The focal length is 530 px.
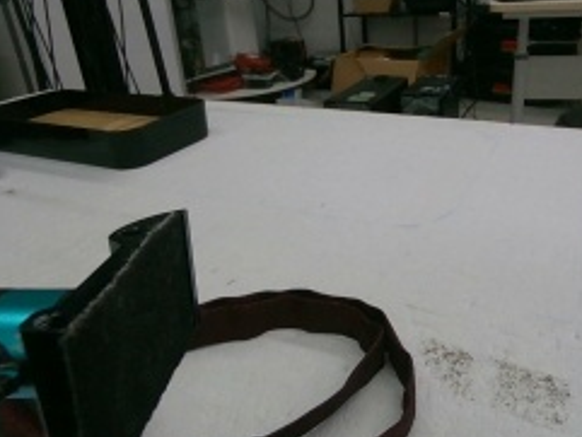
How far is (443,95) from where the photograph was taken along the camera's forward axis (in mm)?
1739

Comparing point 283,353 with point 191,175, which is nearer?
point 283,353

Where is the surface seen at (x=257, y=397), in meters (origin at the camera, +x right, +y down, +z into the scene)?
(-0.011, 0.061, 0.183)

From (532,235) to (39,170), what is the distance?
0.361m

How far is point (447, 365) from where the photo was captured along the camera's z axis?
0.182 m

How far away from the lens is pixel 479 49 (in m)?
2.694

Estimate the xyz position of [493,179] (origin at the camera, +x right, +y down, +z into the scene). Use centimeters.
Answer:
(12.8, -2.4, 31.8)

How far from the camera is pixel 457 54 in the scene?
276.6 cm

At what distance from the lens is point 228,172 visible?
1.245 feet

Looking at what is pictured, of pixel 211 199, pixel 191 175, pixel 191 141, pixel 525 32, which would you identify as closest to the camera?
pixel 211 199

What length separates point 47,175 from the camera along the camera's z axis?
1.363ft

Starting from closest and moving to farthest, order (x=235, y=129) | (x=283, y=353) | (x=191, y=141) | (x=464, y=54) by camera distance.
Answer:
(x=283, y=353) < (x=191, y=141) < (x=235, y=129) < (x=464, y=54)

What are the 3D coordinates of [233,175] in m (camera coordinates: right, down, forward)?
(-0.039, -0.031, 0.375)

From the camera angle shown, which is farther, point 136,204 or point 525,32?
point 525,32

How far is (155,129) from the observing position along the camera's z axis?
1.345ft

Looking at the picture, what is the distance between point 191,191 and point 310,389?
0.656ft

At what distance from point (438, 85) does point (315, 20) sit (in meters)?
1.882

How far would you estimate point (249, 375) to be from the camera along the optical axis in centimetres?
19.3

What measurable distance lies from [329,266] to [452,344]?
76 millimetres

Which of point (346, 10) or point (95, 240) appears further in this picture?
point (346, 10)

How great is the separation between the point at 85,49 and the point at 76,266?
116.9cm

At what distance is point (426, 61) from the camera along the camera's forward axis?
8.288ft

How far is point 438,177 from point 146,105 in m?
0.298
